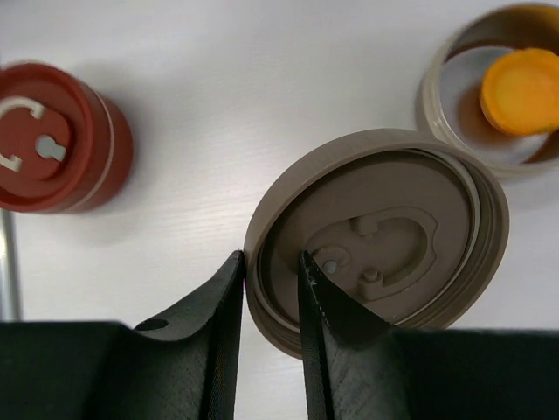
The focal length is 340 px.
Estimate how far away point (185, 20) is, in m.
0.311
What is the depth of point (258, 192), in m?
0.296
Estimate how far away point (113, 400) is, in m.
0.034
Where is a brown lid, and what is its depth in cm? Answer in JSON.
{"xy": [393, 210], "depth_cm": 14.0}
